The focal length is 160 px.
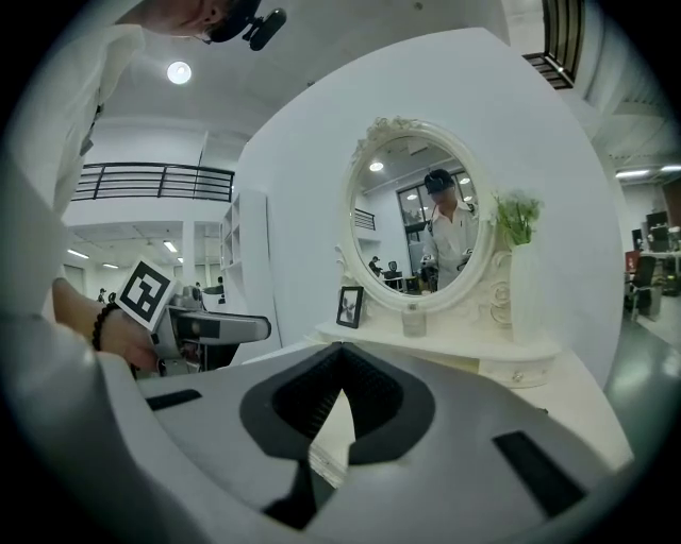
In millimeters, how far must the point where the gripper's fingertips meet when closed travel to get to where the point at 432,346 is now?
364

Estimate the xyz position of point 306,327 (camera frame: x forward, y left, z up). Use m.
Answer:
(1.001, 0.234, -0.393)

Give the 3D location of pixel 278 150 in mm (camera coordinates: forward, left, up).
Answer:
(1242, 600, 1097)

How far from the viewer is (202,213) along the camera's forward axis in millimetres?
2598

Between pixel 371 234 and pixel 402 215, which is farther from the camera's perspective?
pixel 371 234

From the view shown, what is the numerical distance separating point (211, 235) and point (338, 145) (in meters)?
4.257

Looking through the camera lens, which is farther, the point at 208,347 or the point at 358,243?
the point at 358,243

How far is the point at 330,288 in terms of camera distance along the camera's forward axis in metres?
0.796

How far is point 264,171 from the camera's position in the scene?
1485 millimetres

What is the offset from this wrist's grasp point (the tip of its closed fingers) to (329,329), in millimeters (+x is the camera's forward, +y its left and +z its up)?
(484, 44, -186)

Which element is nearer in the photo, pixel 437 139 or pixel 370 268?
pixel 437 139

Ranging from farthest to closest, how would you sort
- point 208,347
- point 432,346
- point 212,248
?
point 212,248, point 432,346, point 208,347

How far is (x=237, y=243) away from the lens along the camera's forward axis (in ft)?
4.503

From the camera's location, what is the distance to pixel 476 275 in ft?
1.145

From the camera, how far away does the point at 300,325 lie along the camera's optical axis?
41.95 inches

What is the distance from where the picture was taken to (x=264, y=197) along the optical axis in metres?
1.411

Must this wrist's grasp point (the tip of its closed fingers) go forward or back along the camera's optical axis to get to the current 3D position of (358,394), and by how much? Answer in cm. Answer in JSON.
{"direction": "back", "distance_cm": 2.2}

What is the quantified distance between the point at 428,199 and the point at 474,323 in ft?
1.340

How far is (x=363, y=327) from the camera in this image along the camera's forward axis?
1.838 ft

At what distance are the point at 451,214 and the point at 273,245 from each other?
4.189 ft

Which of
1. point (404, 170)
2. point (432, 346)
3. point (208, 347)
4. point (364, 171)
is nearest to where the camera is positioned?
point (208, 347)

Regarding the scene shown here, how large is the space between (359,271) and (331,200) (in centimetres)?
39.2

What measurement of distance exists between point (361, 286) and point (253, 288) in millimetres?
1064

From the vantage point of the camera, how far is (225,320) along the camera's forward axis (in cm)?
14.5

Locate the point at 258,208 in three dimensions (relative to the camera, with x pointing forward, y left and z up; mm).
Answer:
(1353, 792, 554)

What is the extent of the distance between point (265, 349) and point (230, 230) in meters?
1.324

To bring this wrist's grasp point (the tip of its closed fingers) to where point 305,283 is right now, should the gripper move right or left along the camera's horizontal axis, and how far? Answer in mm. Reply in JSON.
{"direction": "left", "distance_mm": 219}
